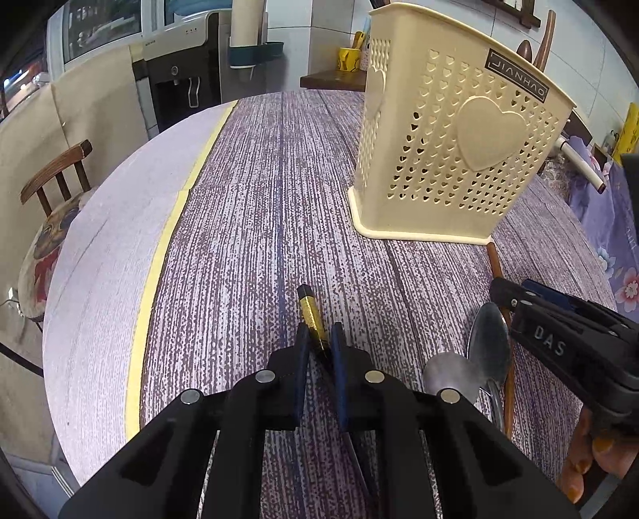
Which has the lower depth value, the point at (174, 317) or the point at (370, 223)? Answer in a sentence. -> Measured from the camera, the closer of the point at (174, 317) and the point at (370, 223) is the point at (174, 317).
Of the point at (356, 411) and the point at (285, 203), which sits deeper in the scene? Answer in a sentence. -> Of the point at (356, 411) and the point at (285, 203), the more remote from the camera is the point at (285, 203).
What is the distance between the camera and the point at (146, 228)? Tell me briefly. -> The point at (146, 228) sits 16.7 cm from the camera.
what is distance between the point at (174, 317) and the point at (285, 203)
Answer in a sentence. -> Taking depth into account, the point at (174, 317) and the point at (285, 203) are 12.0 cm apart.
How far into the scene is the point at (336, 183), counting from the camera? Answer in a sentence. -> The picture puts the point at (336, 183) at a depth of 21.2 cm.
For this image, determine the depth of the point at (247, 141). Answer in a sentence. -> Judging by eye, the point at (247, 141) is 25.5 cm from the camera.
